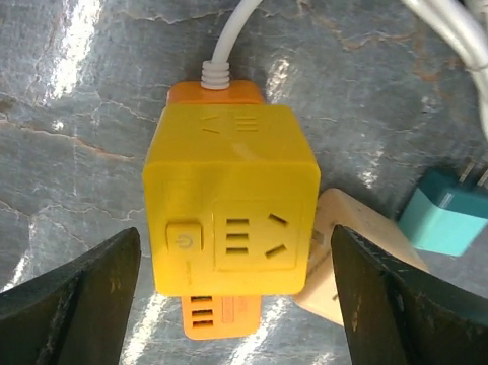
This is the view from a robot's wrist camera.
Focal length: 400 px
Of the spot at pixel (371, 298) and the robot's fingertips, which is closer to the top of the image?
The robot's fingertips are nearer the top of the image than the spot at pixel (371, 298).

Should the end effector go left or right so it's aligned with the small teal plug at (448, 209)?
Looks like right.

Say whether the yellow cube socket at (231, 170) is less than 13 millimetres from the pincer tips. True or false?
false

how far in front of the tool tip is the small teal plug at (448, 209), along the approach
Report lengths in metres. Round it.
Around 0.06 metres to go.

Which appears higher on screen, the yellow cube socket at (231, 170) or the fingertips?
The yellow cube socket at (231, 170) is higher in the picture.

